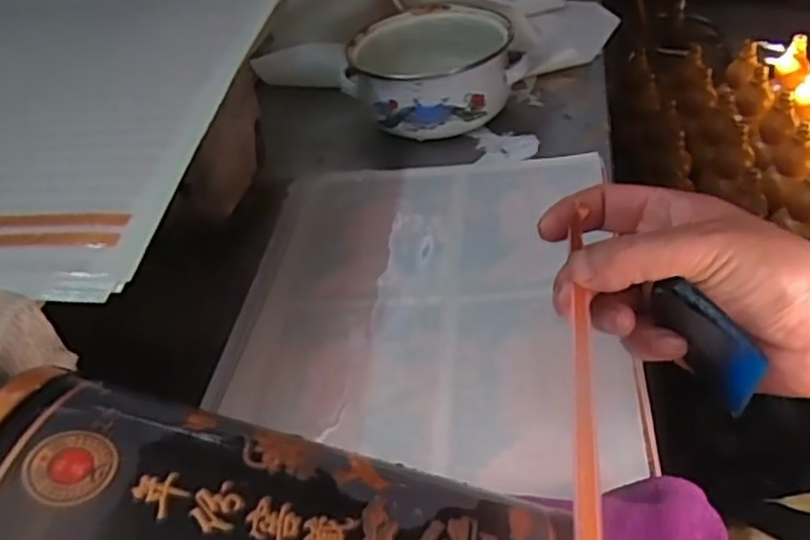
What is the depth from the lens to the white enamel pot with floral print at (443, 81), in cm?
59.7
